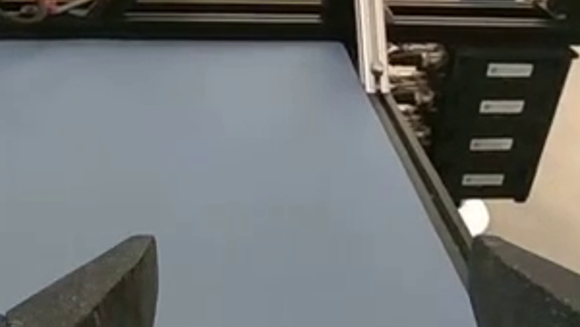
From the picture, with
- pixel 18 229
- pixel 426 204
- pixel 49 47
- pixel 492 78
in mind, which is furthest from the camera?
pixel 492 78

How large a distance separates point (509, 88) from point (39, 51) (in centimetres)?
44.4

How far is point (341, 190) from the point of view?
0.389 m

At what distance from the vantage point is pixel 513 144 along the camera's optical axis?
659mm

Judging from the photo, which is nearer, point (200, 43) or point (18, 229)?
point (18, 229)

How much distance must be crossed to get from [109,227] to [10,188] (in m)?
0.073

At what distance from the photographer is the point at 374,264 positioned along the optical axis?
33.5 centimetres

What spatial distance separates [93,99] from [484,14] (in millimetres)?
396

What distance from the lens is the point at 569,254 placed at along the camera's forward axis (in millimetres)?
1617

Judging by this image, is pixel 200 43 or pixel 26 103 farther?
pixel 200 43

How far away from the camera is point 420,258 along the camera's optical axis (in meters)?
0.342

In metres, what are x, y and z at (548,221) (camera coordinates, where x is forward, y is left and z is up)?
(1.731, -0.696, -0.156)

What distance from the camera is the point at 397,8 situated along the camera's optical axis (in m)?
0.631

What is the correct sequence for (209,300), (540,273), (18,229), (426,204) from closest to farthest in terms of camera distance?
(540,273), (209,300), (18,229), (426,204)

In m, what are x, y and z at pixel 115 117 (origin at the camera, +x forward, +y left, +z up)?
(0.443, 0.126, 0.033)

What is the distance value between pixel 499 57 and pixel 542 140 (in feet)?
0.360

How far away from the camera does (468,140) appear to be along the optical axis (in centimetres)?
65.2

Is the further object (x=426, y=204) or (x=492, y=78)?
(x=492, y=78)

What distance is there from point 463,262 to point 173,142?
0.201m

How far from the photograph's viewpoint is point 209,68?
0.524 metres

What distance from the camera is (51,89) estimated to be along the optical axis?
1.552 feet

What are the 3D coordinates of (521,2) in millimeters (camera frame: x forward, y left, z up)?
(661, -240, 168)

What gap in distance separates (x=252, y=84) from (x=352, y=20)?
0.129 metres
